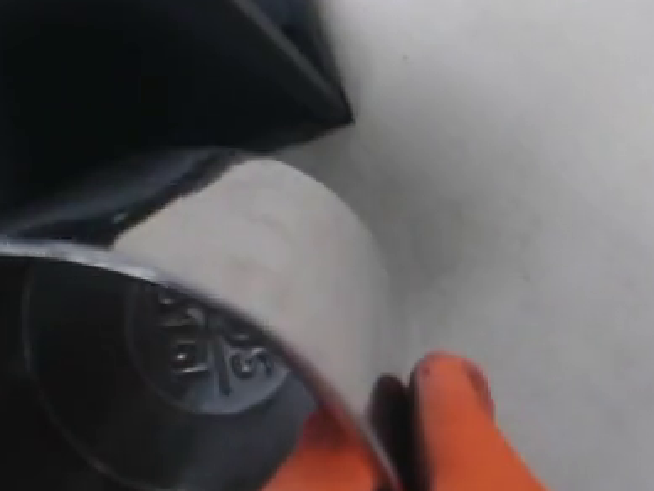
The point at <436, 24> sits 14 in from the camera.
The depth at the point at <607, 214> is 12 in.
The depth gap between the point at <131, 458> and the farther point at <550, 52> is 6 in.
